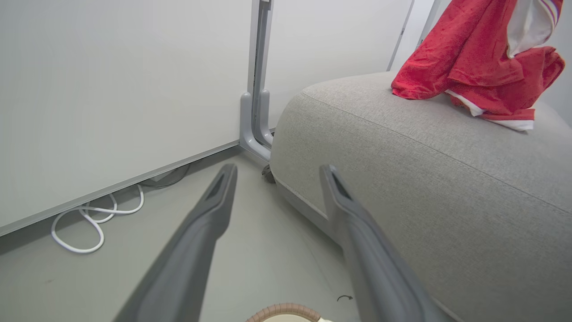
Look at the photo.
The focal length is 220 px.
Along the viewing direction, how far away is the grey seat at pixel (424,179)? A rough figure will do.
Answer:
Estimated at 305 millimetres.
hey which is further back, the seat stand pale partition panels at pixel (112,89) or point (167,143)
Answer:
I'd go with point (167,143).
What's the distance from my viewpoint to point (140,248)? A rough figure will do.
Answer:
The camera is 469 millimetres from point (140,248).
